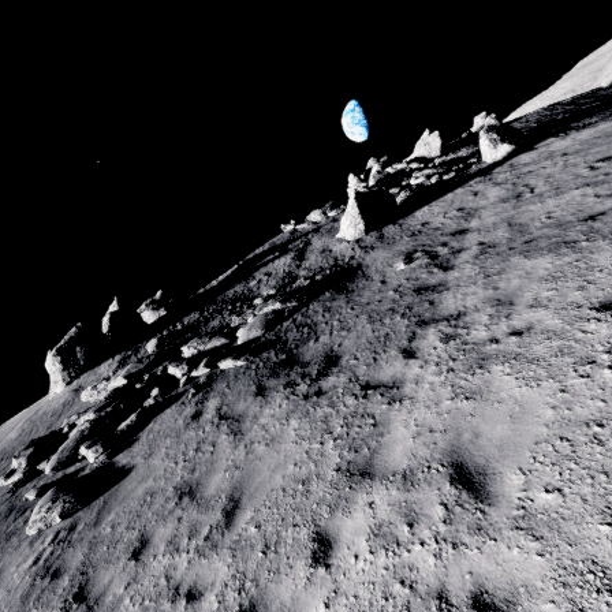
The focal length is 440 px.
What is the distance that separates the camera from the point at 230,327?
1738cm

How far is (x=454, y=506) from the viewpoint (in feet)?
14.1

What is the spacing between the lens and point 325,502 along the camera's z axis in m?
5.84

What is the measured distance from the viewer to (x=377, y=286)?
1347 cm

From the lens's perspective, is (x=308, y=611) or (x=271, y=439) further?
(x=271, y=439)

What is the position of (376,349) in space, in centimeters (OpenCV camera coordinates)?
(155, 94, 935)

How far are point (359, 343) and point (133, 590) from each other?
615 cm

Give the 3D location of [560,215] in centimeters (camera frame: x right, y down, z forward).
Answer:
(605, -214, 993)

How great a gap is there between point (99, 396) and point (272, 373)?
9.10 m

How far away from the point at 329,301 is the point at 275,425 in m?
6.40

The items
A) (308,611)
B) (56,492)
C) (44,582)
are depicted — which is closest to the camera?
(308,611)

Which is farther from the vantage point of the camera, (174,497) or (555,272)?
(174,497)

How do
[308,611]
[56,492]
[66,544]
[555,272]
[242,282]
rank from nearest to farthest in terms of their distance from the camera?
[308,611] → [555,272] → [66,544] → [56,492] → [242,282]

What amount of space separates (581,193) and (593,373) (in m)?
7.67

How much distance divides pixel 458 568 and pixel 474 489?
0.85m

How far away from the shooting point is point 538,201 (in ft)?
39.1

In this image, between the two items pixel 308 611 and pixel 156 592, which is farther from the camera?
pixel 156 592

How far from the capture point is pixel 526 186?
1435 cm

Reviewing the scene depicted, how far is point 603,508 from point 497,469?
115 centimetres

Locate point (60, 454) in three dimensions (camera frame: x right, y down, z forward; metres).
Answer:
(-7.07, 4.33, 13.27)

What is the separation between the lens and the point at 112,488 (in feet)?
34.1

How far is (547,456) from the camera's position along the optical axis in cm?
404

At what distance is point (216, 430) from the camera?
33.2 ft
